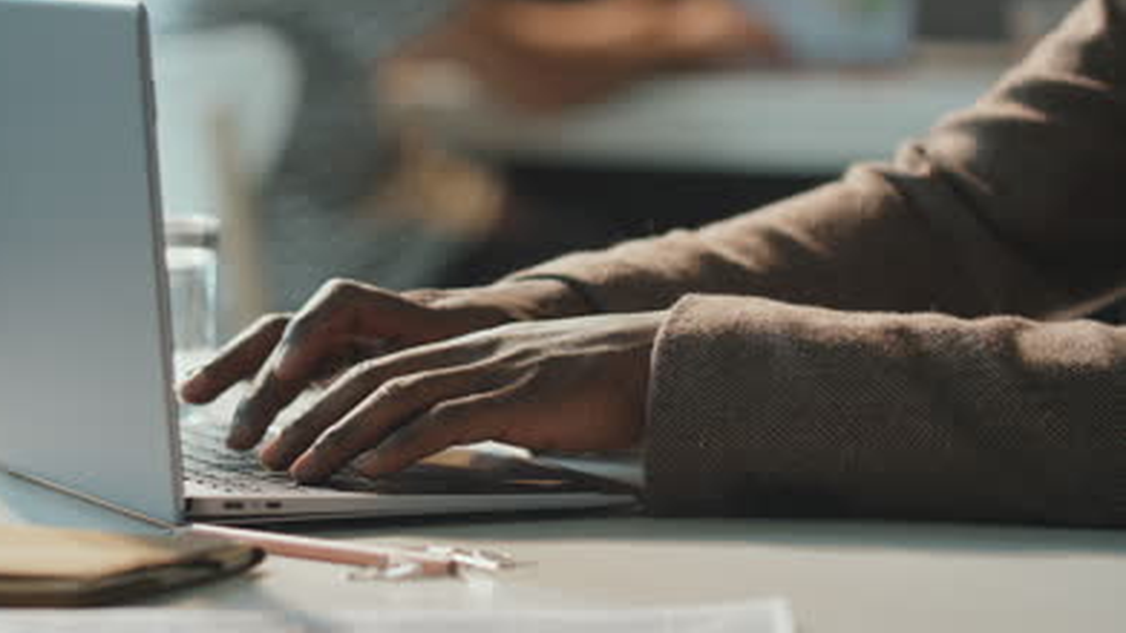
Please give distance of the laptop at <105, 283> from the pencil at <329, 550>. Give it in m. 0.16 meters
